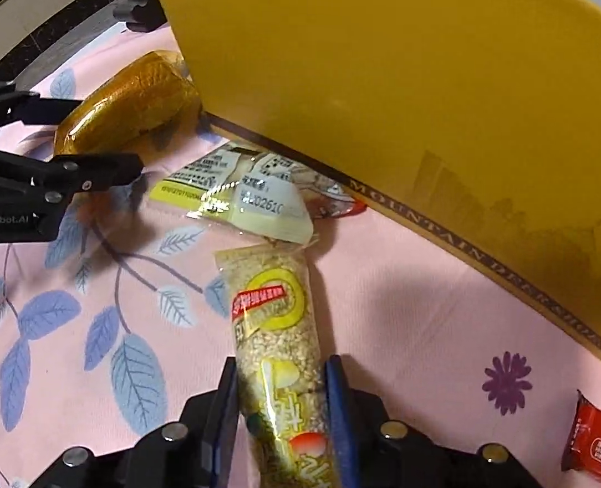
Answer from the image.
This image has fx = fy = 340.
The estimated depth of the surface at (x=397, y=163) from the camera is 4.6 in.
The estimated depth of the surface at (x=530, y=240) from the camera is 3.9 in.
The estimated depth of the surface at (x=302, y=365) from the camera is 4.1 in.
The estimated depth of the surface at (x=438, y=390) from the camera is 4.4 in.
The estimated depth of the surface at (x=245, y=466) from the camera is 4.1 in.
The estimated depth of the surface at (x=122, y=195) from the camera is 6.5 in.
